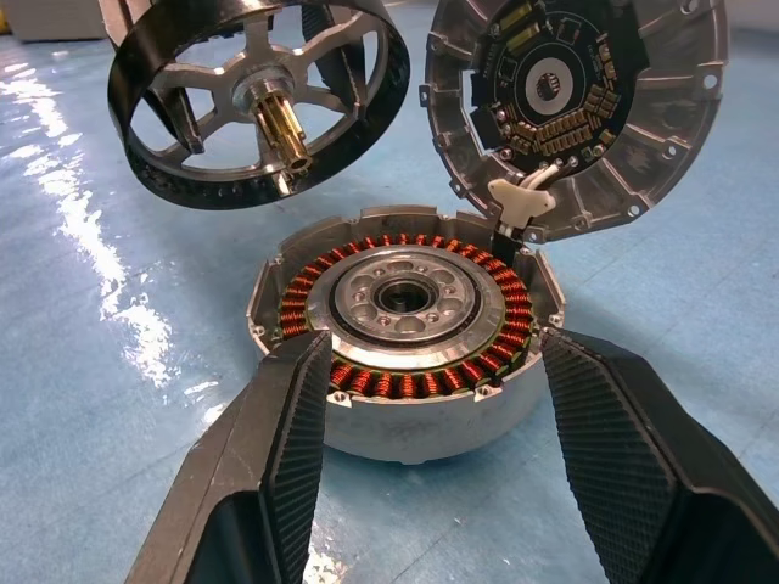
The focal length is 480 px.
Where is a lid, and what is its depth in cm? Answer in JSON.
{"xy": [597, 94], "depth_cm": 13.5}
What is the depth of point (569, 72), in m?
0.138
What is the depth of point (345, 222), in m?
0.180
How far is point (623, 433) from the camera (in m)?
0.071
